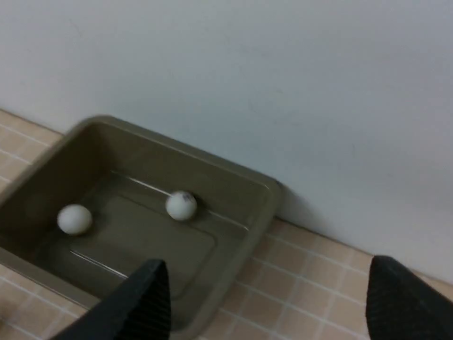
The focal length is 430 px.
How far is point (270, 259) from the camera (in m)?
0.558
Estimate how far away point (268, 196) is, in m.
0.515
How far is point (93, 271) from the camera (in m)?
0.542
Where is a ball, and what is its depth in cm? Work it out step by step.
Pixel: (73, 216)
Edges: (57, 219), (91, 219)
Size in the image = 91 - 57 = 34 px
Real size ≈ 4.2 cm
Depth = focal length × real size / size in the image = 430 × 4.2 / 34 = 53.1 cm
